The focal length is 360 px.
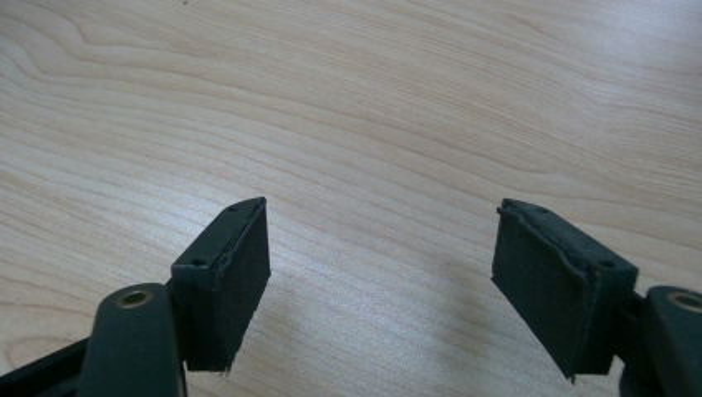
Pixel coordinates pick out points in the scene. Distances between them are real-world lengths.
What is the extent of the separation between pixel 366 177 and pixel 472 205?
41 mm

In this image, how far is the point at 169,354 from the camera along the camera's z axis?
5.2 centimetres

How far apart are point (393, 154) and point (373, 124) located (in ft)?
0.06

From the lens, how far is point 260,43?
0.18 meters

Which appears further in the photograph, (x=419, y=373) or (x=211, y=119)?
(x=211, y=119)

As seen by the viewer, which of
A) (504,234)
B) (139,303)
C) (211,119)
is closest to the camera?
(139,303)

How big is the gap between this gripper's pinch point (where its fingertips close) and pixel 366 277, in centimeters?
2.0

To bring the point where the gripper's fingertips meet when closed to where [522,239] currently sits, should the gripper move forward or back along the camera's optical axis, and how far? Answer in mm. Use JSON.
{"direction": "back", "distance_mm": 27}

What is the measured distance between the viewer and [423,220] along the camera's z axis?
0.427 feet

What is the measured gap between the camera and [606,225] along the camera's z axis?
13.0 centimetres

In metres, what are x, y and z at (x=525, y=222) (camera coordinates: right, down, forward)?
(0.042, 0.005, 0.085)

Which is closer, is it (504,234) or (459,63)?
(504,234)

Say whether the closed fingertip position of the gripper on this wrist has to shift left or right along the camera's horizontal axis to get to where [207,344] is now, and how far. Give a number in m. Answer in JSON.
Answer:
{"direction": "left", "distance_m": 0.036}

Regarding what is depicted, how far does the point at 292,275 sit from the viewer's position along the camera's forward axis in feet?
0.39

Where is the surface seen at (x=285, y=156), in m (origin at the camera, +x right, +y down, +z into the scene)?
(-0.025, -0.017, 0.143)

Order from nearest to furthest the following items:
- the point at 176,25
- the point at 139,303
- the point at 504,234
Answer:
the point at 139,303 < the point at 504,234 < the point at 176,25

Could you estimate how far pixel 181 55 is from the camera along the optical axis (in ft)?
0.56

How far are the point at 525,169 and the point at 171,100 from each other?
15.2 cm

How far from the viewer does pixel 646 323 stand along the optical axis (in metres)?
0.06

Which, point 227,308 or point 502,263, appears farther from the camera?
point 502,263

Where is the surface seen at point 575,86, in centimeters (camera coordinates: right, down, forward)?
(10.4, -5.2, 16.3)

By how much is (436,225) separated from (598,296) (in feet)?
0.22

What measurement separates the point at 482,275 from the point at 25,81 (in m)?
0.21

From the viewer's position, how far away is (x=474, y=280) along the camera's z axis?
0.12 meters

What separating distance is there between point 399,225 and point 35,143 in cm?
15.1

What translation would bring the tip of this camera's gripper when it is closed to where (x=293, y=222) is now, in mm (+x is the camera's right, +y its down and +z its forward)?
(-29, 0, 17)

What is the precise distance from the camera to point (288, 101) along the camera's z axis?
15.8 centimetres
